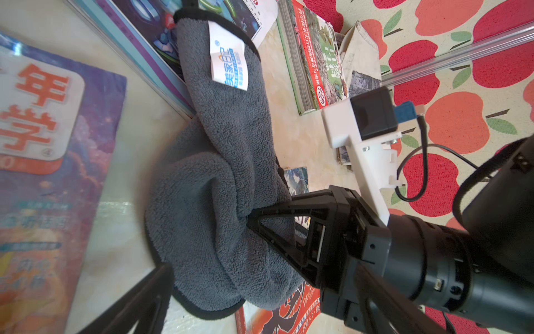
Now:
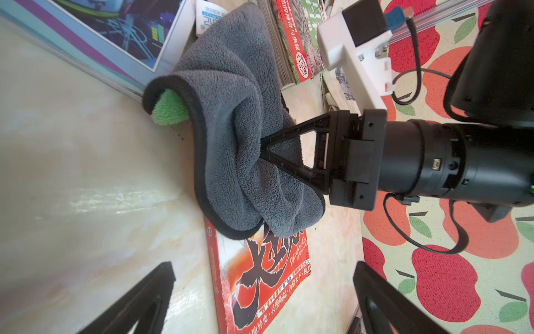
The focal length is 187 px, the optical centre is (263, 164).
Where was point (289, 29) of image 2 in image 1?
[312, 69]
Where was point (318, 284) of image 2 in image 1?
hidden
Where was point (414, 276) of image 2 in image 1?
hidden
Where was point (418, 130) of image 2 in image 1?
moved
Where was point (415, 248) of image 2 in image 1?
hidden
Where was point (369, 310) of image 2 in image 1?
on the gripper
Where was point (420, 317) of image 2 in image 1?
on the gripper
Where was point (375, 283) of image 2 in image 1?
on the gripper
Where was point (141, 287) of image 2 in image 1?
on the gripper
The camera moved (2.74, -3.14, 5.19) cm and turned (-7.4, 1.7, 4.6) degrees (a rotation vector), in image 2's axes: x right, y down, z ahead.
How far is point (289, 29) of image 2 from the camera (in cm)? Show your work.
Same point in image 1: (312, 69)
Lens distortion: small, but non-square pixels can throw off triangulation
Estimated depth ≈ 26.2 cm
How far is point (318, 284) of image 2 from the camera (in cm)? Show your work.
Same point in image 1: hidden, so can't triangulate
Estimated depth ≈ 32.3 cm
